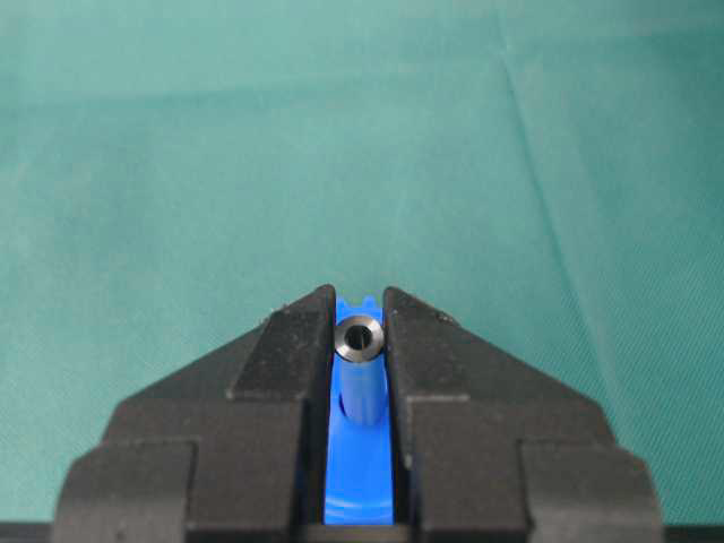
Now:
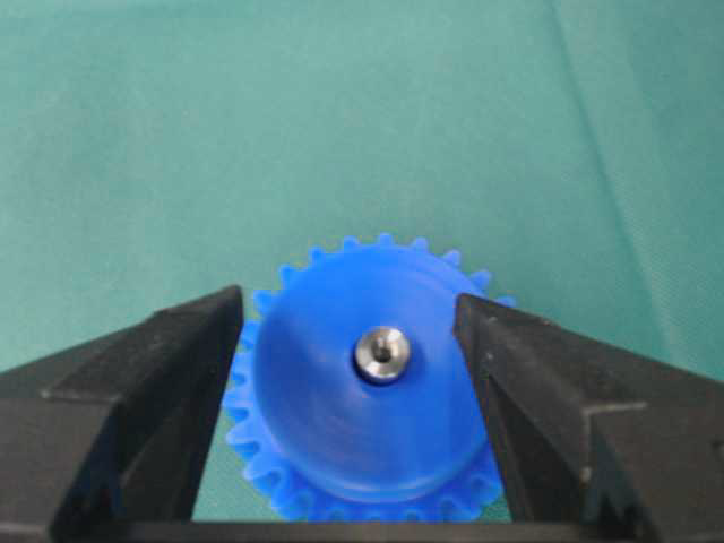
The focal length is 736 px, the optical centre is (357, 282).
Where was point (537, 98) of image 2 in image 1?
[501, 180]
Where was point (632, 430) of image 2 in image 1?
on the gripper
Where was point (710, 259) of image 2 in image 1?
[644, 318]
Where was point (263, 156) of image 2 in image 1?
[267, 226]
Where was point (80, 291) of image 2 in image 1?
[111, 340]
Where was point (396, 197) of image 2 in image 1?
[381, 262]
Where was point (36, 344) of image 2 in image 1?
[73, 385]
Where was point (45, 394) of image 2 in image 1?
on the gripper
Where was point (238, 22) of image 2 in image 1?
[247, 110]
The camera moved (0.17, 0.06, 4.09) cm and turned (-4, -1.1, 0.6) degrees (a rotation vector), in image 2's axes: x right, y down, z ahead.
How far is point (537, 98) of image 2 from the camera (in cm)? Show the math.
Same point in image 1: (501, 180)
Lens distortion: small
Corrected for the turn = (501, 180) rotated by (4, 1.1, -0.6) degrees = (516, 125)
Parallax in y = 125 - 98 = 27 px
Pixels from centre = 125 - 282 = -157 px
Depth = (focal length * move down - pixels from centre * move ahead) / parallax = (736 * 0.06 - (-157) * 4.09) / 27 = (44.16 - (-642.13)) / 27 = 686.29 / 27 = 25.4 cm
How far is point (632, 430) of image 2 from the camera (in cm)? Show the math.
Same point in image 1: it moves with the camera, so can't triangulate
Depth by eye: about 8.8 cm
